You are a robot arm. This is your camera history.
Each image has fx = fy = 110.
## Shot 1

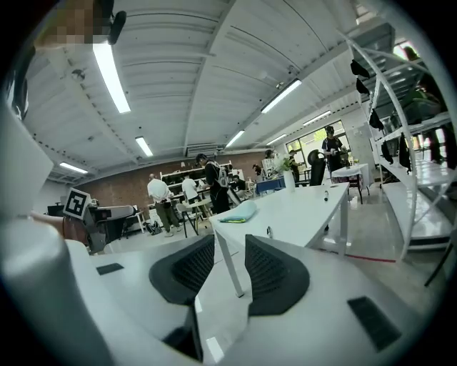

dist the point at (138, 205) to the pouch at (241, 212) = 481 centimetres
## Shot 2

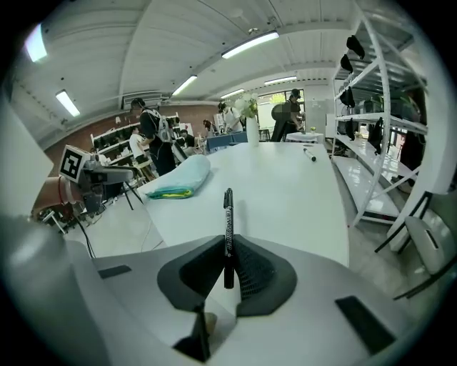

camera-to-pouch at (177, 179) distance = 28 centimetres
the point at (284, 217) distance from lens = 15 centimetres
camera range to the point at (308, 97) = 326 centimetres
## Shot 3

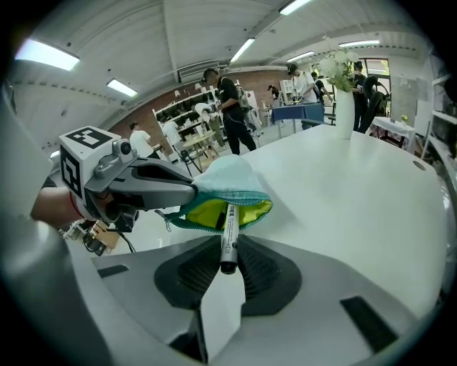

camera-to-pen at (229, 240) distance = 10 centimetres
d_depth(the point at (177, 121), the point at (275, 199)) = 285 centimetres
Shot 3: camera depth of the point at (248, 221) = 15 centimetres
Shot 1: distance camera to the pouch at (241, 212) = 54 centimetres
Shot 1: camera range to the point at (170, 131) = 285 centimetres
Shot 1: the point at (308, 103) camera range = 264 centimetres
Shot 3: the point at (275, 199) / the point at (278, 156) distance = 18 centimetres
